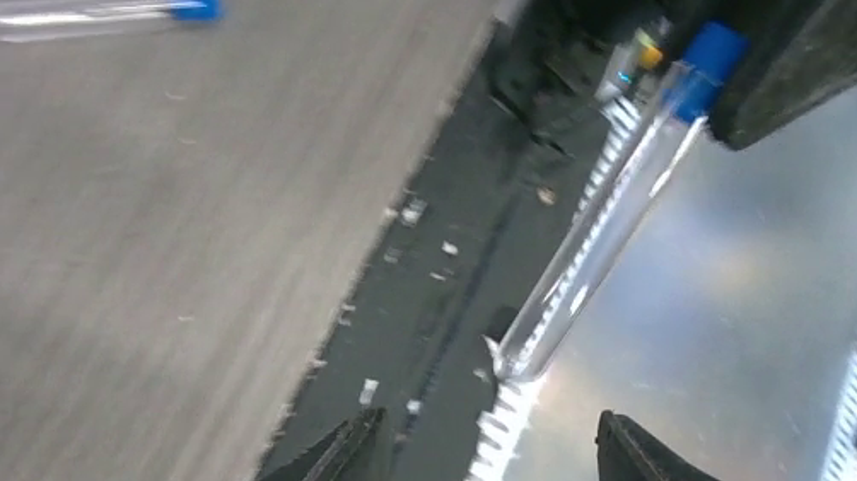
How far ahead along the tool axis is the blue-capped tube at x=142, y=11 from the TCP?
1) 0.195 meters
2) 0.416 meters
3) 0.092 meters
1
Left/right offset of the blue-capped tube at x=142, y=11 with respect to the end effector?
1) left 0.144 meters
2) right 0.144 meters
1
